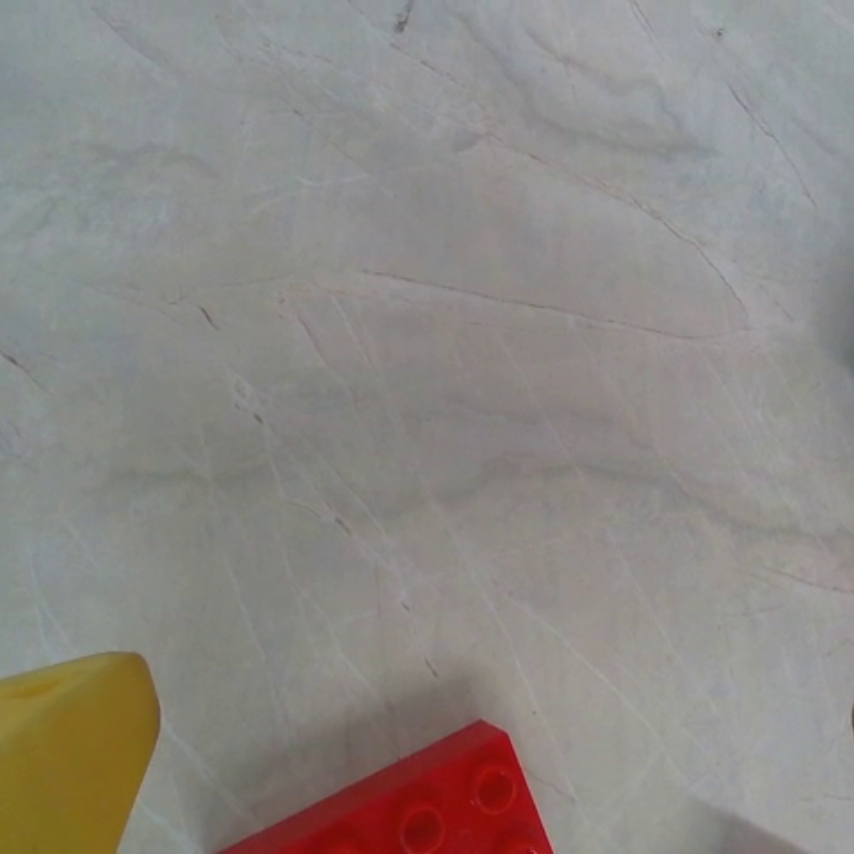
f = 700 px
Q: From the wrist cam's point of view, where is the red lego at x=452, y=799 relative to the gripper's aim, horizontally and vertically? Roughly is fine.
A: 0 in to the left, then 2 in down.
Q: What is the distance between the camera and the red lego at x=452, y=799? Roughly is fine.
A: 5 in.
